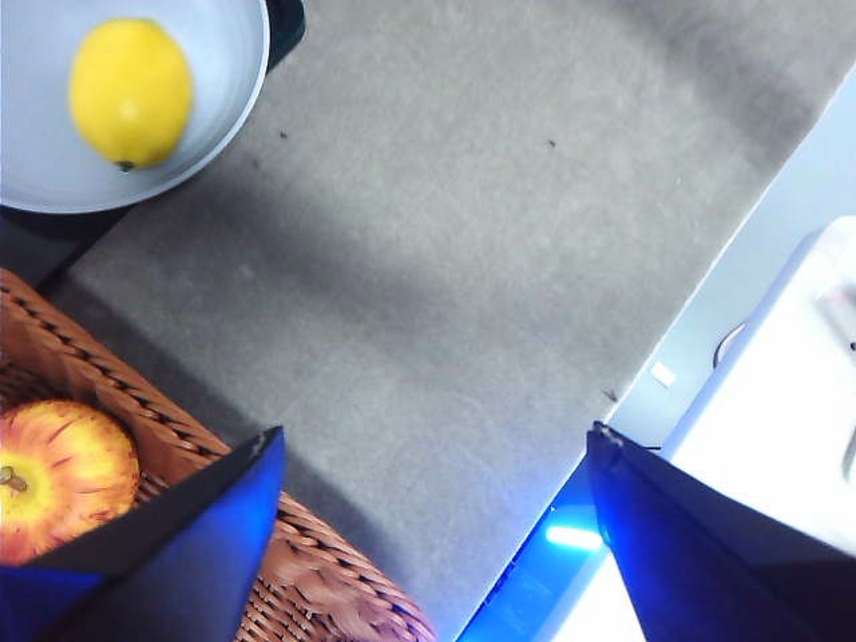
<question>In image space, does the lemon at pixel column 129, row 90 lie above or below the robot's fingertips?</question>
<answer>above</answer>
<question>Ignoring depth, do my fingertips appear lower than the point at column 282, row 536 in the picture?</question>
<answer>no</answer>
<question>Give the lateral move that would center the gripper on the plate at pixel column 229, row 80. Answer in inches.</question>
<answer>4.8 left</answer>
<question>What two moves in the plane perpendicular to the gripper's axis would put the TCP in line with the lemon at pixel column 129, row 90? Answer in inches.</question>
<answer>6.0 left and 2.9 up</answer>
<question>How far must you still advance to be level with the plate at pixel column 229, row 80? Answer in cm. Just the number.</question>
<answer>27.0</answer>
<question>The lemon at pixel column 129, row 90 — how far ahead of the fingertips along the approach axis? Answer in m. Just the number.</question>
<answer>0.205</answer>
